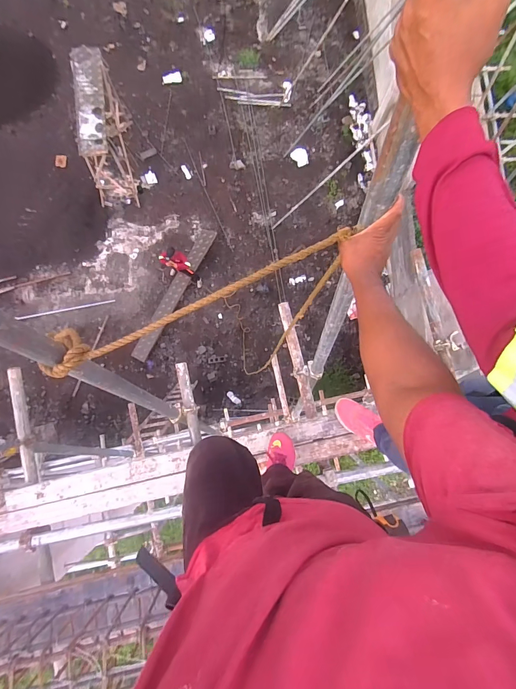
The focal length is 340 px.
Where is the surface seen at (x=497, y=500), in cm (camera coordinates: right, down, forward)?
(16.2, 10.6, 23.1)

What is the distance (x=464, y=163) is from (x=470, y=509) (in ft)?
1.005

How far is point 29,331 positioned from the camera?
55.8cm

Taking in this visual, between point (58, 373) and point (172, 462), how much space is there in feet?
3.027

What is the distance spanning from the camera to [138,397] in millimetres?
1038

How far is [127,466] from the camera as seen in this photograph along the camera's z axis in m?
1.435

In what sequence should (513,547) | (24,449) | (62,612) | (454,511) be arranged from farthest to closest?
(24,449), (62,612), (454,511), (513,547)

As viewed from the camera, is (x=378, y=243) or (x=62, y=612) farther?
(x=62, y=612)

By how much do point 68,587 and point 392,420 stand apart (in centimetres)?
166.0

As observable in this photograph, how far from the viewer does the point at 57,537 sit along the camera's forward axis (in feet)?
4.562

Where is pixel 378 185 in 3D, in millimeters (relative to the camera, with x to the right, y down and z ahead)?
(188, -247, 531)

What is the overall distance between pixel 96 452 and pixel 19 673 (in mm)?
1377

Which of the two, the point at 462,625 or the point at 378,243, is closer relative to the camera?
the point at 462,625

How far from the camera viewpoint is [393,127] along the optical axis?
44.6 centimetres

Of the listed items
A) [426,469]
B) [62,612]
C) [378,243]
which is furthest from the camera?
[62,612]

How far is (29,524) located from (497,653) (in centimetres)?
176.5

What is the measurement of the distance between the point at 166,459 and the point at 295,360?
69.9 cm

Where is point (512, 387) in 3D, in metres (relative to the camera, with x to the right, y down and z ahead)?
(0.231, 0.039, 0.310)

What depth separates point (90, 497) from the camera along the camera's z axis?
1.427 meters

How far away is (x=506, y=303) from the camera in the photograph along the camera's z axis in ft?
1.002

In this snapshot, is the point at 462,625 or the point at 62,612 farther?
the point at 62,612

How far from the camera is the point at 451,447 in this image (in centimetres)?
29.0

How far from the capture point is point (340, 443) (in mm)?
1482
